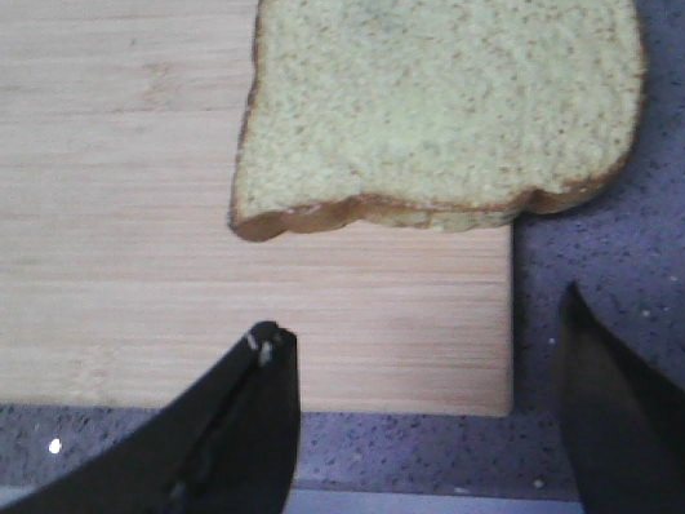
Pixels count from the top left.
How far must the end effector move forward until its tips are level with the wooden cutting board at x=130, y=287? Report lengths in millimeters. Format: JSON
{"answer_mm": 104}

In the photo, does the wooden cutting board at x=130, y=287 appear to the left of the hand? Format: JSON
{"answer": true}

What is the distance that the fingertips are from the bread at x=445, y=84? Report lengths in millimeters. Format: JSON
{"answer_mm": 128}

